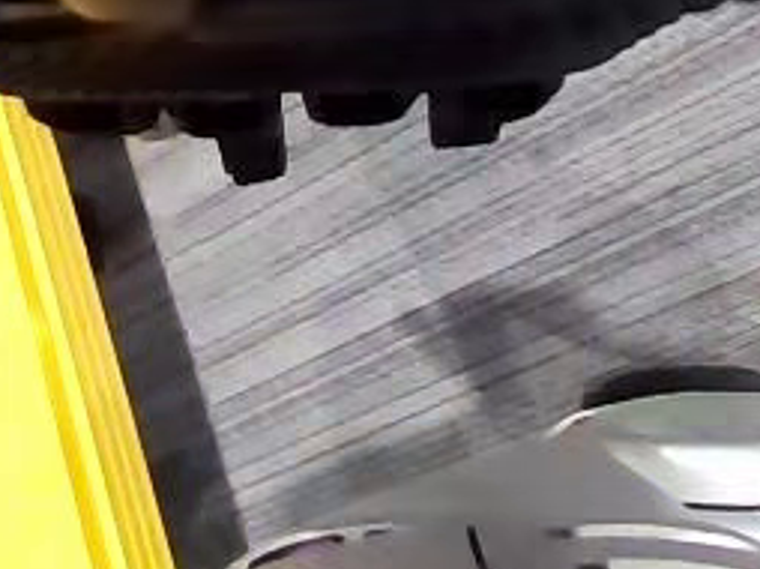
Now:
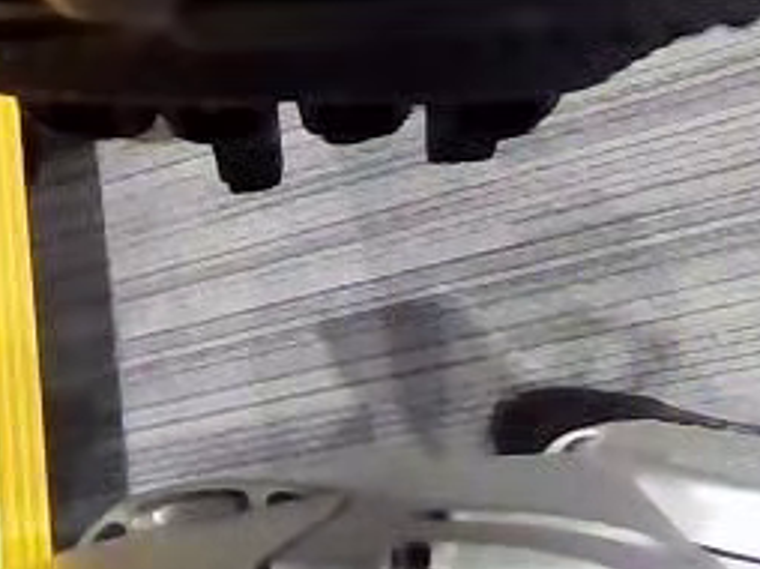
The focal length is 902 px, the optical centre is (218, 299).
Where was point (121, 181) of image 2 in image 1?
[180, 255]
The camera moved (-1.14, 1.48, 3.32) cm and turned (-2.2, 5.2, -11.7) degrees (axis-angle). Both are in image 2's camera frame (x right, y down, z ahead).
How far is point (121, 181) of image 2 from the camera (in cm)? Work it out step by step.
Same point in image 1: (180, 255)
Lens distortion: small
Without the rotation = (180, 255) rotated by (2.2, -5.2, 11.7) degrees = (111, 205)
Disparity in y = 205 - 181 = 24 px
Pixels from centre = 205 - 299 = -94 px
Depth = (focal length * move down - pixels from centre * move ahead) / disparity = (902 * 1.48 - (-94) * 3.32) / 24 = (1334.96 - (-312.08)) / 24 = 1647.04 / 24 = 68.6 cm
